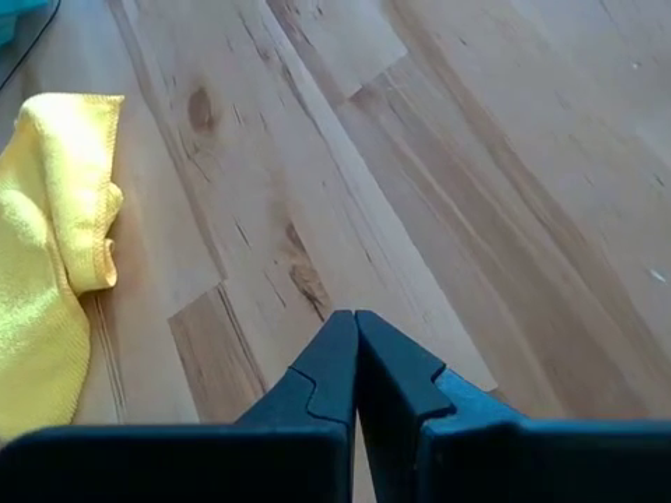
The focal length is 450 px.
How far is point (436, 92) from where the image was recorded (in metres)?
0.20

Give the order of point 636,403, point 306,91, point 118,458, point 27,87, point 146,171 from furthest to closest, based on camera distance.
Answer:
point 27,87
point 146,171
point 306,91
point 636,403
point 118,458

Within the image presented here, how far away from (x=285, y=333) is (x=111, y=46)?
9.89 inches

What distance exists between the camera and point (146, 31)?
0.982 ft

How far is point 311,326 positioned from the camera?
203 millimetres

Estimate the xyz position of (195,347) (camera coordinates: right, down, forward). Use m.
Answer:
(-0.072, 0.049, 0.228)

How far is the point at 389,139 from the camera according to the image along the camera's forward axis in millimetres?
207

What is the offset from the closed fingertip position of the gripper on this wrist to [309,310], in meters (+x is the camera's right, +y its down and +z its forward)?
(-0.017, 0.008, 0.096)

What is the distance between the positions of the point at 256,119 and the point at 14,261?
0.16 meters

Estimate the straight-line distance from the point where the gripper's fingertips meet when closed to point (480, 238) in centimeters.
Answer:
9.1

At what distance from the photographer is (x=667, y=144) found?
0.16 metres

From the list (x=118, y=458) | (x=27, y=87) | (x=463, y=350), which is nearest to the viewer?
(x=118, y=458)

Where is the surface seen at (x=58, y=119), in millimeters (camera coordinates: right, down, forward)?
(-168, -80, 266)

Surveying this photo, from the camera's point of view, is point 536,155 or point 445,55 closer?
point 536,155

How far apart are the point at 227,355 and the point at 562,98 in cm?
18.3

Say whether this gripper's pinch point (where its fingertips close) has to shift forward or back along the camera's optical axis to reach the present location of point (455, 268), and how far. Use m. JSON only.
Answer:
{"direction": "forward", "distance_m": 0.073}

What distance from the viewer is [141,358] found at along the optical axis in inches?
9.50

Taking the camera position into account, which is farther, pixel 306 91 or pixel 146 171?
pixel 146 171

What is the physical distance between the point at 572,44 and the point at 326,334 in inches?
6.47

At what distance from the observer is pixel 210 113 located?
0.845 feet

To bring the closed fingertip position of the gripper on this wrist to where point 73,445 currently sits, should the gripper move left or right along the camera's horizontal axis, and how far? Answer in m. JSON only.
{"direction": "left", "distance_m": 0.025}

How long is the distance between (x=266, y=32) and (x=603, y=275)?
207mm

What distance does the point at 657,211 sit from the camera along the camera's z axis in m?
0.16

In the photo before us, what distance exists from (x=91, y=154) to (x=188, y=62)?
0.266ft

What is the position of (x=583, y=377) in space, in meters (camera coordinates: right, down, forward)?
(0.084, 0.043, 0.157)

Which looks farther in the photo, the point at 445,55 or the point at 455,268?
the point at 445,55

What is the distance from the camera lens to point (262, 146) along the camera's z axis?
0.24 metres
